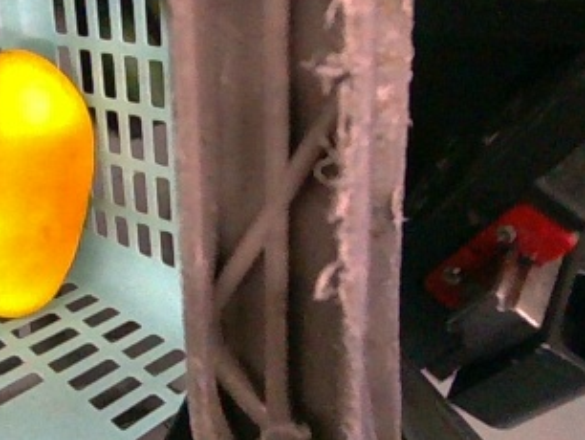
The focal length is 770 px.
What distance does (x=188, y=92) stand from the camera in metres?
0.064

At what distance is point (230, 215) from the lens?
68 millimetres

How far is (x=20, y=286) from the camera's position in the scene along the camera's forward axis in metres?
0.315

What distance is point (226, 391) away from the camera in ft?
0.232

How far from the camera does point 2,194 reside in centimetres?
30.0

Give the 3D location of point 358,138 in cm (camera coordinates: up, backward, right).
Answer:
(0.7, -6.6, 0.5)

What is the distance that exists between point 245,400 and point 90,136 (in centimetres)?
28.2

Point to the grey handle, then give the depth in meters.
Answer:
(291, 190), 0.066 meters

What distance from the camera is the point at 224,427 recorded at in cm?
7.0

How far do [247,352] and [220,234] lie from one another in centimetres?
1.1

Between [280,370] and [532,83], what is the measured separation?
0.219ft

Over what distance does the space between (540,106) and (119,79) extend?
0.237 meters

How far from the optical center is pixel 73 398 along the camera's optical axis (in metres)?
0.306

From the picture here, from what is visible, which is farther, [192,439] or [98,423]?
[98,423]

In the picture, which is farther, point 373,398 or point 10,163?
point 10,163

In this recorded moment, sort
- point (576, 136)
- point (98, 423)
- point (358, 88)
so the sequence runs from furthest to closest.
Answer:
point (98, 423) → point (576, 136) → point (358, 88)

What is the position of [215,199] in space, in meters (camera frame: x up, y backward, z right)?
(0.002, -0.067, -0.007)

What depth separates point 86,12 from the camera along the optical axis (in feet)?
1.049
